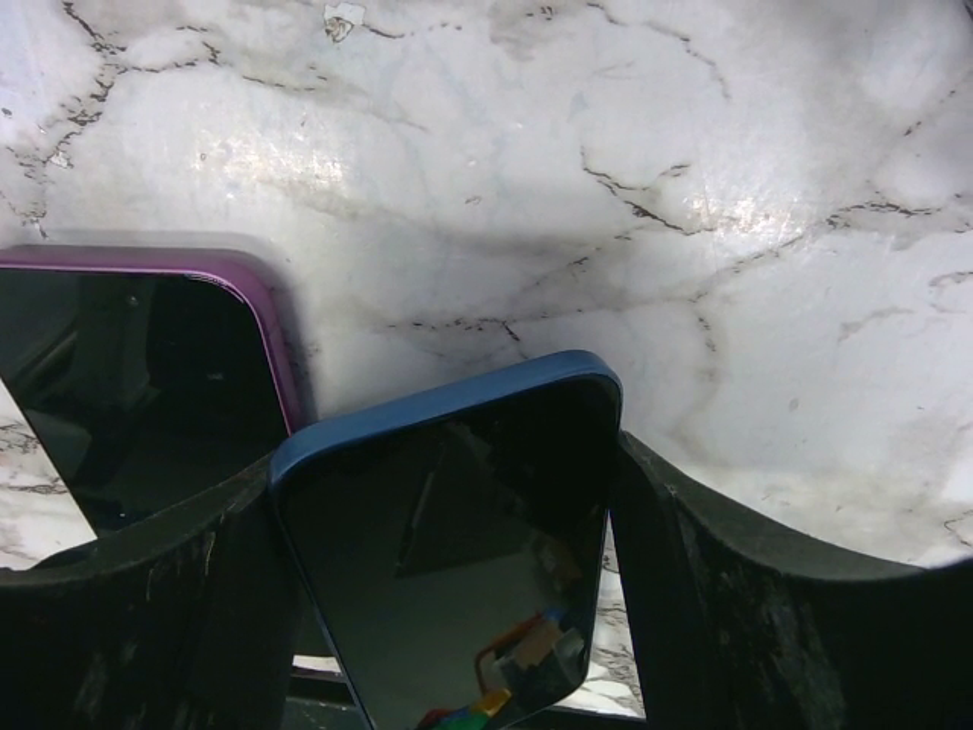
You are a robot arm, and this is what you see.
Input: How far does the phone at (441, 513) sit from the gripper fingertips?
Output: ~2.5 centimeters
